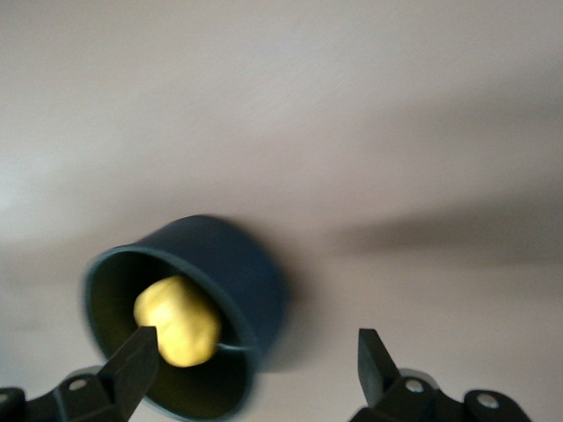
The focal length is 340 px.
Q1. Needed: the hand-frame displacement taking the fingertips to the pot at <238, 255>. In centimetres, please.
A1. Shift 3 cm to the left, 1 cm up and 12 cm forward.

